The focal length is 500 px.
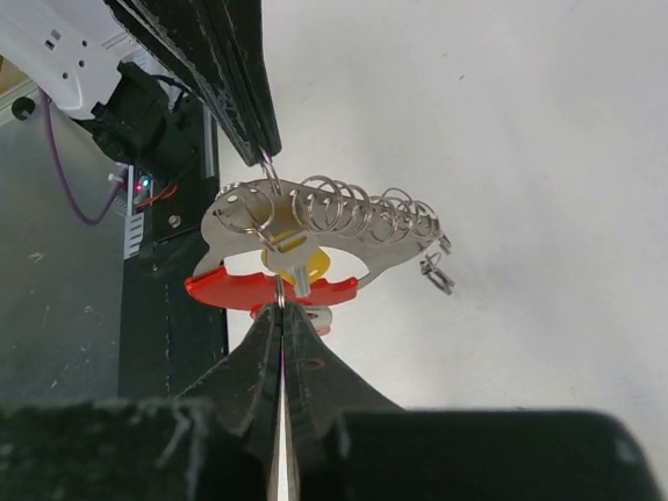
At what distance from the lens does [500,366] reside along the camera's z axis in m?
0.38

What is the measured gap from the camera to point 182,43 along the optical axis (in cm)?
14.4

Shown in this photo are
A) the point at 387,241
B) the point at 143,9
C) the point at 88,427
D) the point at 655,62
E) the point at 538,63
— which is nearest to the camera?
the point at 88,427

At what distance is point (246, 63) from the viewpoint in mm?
156

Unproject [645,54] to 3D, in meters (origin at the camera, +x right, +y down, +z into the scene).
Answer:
(0.255, -0.162, 0.438)

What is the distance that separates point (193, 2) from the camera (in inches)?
5.37

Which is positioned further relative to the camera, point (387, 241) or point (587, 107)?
point (587, 107)

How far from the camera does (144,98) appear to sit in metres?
0.53

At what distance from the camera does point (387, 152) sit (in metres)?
0.49

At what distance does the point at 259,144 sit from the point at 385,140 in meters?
0.34

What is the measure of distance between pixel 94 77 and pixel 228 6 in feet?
1.29

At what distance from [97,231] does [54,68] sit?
0.23m

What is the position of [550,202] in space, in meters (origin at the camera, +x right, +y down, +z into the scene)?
(0.171, -0.038, 0.417)

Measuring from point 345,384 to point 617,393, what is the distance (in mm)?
330

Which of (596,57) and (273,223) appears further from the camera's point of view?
(596,57)

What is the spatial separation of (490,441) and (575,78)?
490 mm

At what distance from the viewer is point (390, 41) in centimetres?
54.6

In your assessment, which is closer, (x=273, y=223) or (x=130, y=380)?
(x=273, y=223)

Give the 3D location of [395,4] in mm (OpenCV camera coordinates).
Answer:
(67, -274, 566)

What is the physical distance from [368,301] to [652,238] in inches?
8.38

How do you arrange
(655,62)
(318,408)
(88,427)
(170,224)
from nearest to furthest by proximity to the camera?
(88,427)
(318,408)
(655,62)
(170,224)

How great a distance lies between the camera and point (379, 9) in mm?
571

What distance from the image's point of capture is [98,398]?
0.51m
